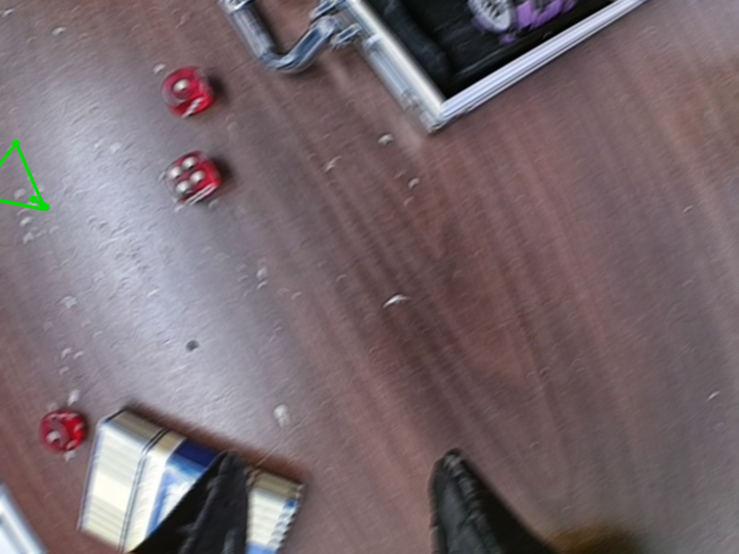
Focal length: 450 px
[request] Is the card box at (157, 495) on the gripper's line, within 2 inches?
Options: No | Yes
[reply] No
